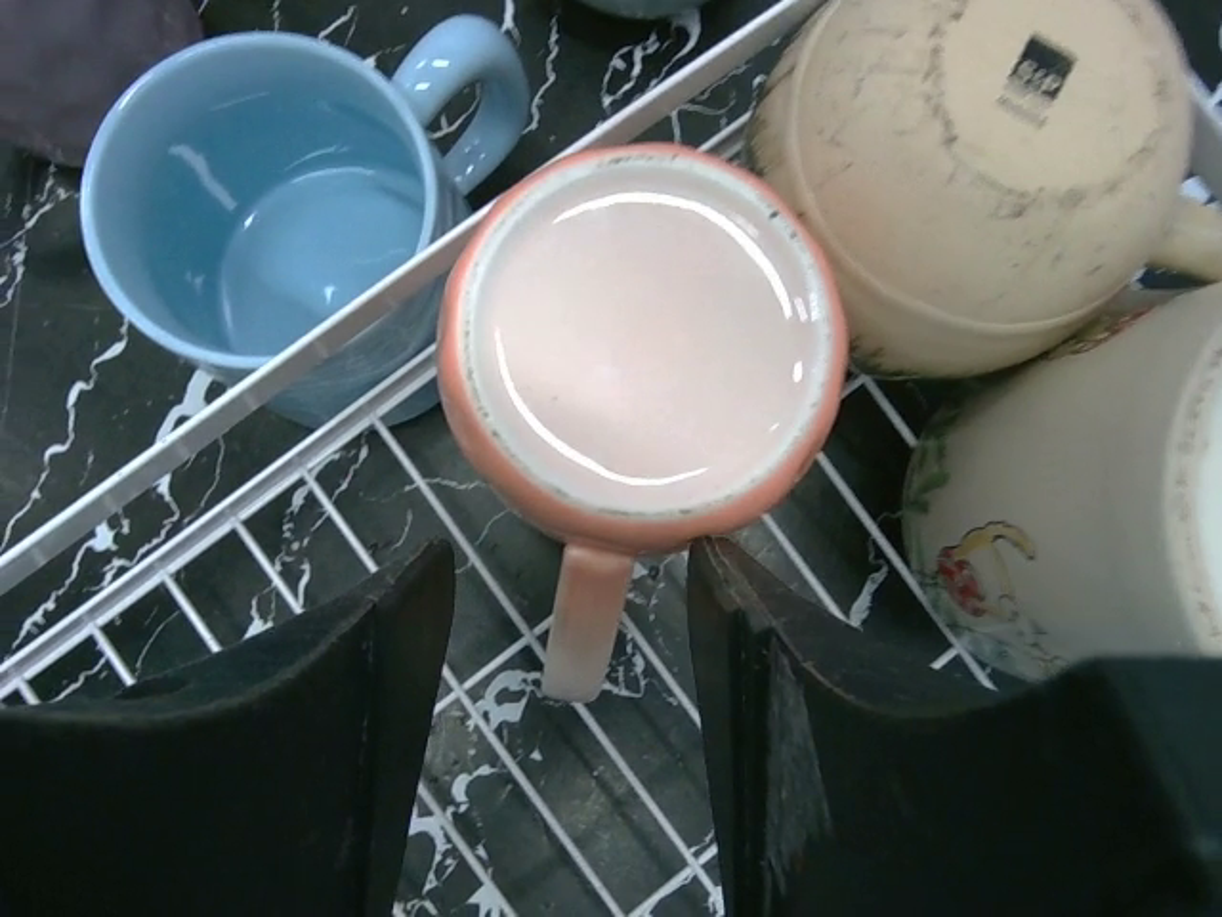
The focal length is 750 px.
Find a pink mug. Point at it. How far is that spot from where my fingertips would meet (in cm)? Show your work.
Where the fingertips would meet: pixel (571, 550), depth ≈ 14.9 cm
Pink mug: pixel (642, 342), depth ≈ 14.4 cm
Ahead = object depth - fingertip depth = 14.4 - 14.9 = -0.5 cm
Right of the fingertips ≈ 1.4 cm
Down from the fingertips ≈ -4.0 cm
Distance = sqrt(ahead^2 + right^2 + down^2) = sqrt((-0.5)^2 + 1.4^2 + (-4.0)^2) = 4.3 cm
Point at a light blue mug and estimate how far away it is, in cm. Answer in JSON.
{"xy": [264, 176], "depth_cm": 25.3}
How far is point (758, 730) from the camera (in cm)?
9.6
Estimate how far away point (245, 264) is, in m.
0.268
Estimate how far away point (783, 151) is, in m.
0.168
